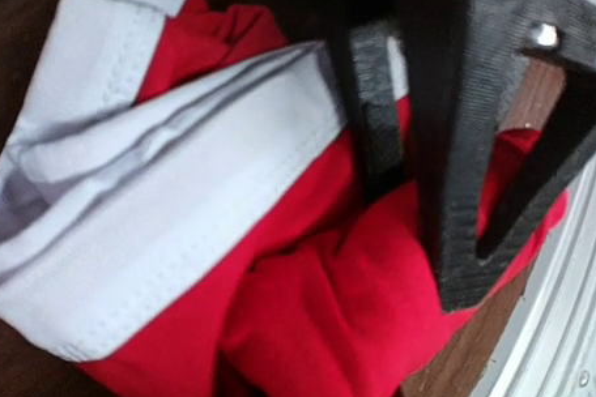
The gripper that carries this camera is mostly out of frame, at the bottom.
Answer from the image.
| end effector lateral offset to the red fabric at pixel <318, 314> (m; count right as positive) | -0.003 |
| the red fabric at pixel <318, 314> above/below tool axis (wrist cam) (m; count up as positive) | 0.031 |
